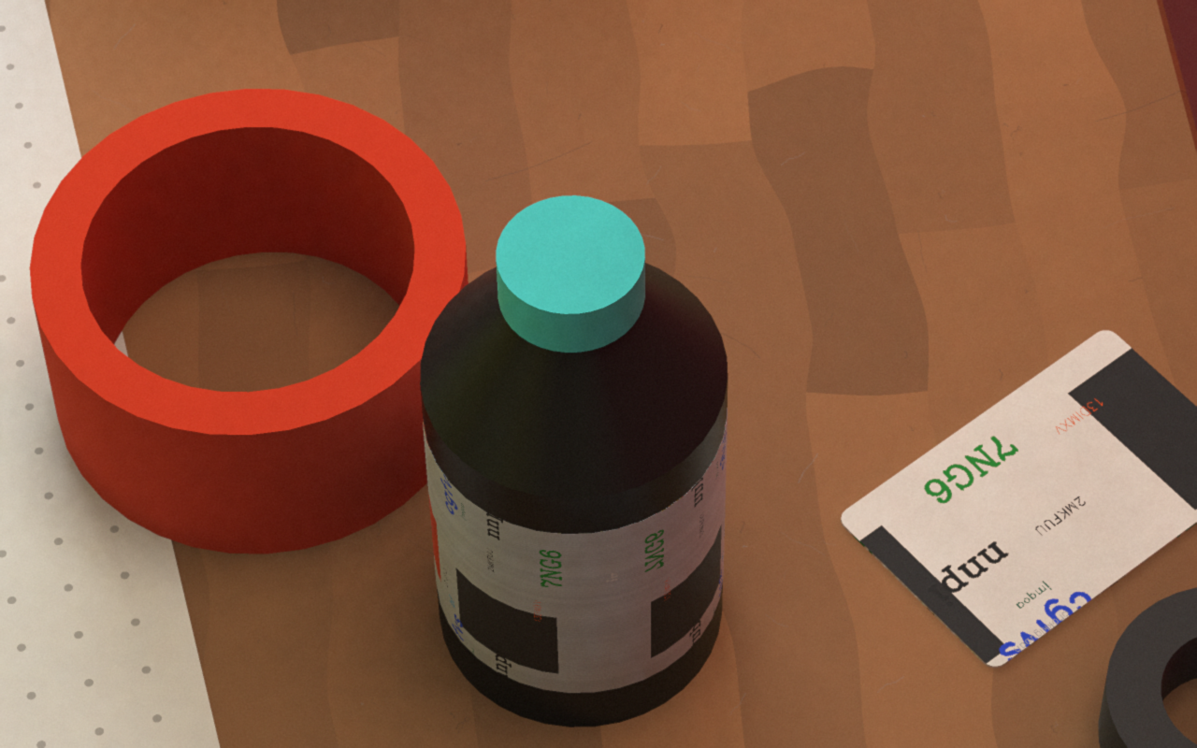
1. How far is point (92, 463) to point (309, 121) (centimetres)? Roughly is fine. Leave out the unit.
9
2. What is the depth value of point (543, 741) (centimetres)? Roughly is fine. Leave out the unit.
88
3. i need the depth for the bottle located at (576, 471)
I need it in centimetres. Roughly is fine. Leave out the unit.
81
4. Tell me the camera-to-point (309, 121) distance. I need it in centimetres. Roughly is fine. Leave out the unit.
92
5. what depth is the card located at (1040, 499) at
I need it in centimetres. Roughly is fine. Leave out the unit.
92
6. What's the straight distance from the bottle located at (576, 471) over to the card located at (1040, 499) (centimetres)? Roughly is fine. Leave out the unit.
15
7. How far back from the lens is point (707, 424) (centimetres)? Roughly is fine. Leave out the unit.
82
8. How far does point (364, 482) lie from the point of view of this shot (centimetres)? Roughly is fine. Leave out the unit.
90
